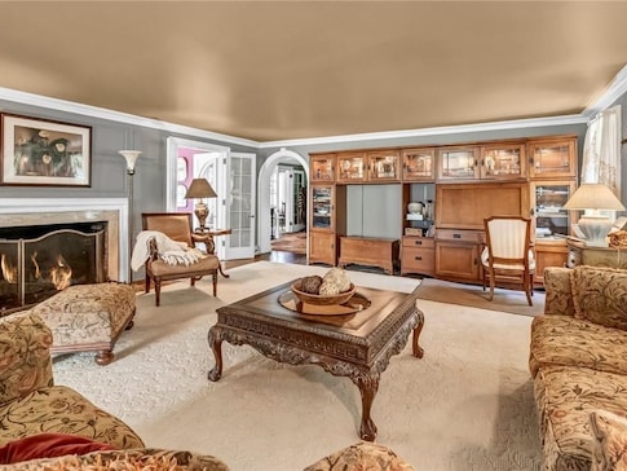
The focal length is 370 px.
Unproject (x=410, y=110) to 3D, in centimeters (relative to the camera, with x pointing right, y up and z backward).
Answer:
(123, 159, -481)

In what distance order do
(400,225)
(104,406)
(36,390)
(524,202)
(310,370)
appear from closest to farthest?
1. (36,390)
2. (104,406)
3. (310,370)
4. (524,202)
5. (400,225)

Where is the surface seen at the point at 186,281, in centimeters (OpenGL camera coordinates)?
(-180, -65, -518)

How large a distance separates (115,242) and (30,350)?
12.8ft

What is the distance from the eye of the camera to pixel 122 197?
512 cm

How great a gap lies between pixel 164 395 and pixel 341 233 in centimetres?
479

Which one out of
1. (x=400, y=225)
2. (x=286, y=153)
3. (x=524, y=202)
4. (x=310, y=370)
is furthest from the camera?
(x=286, y=153)

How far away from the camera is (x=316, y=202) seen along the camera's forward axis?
22.0ft

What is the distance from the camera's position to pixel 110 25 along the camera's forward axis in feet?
8.11

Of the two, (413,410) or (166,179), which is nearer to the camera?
(413,410)

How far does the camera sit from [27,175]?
4141 mm

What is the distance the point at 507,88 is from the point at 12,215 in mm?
5488

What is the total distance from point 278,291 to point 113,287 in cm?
138

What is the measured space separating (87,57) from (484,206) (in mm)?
5026

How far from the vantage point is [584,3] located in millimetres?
2298

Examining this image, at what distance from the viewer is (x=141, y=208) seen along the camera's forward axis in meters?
5.44

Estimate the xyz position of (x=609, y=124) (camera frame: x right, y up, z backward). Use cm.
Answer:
(312, 117, -408)

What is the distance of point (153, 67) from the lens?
3257 millimetres

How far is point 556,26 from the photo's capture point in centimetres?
258

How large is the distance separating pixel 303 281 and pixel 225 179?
493 centimetres

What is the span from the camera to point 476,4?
228 cm

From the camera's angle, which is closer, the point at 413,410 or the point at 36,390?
the point at 36,390

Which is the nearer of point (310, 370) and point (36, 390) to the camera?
point (36, 390)
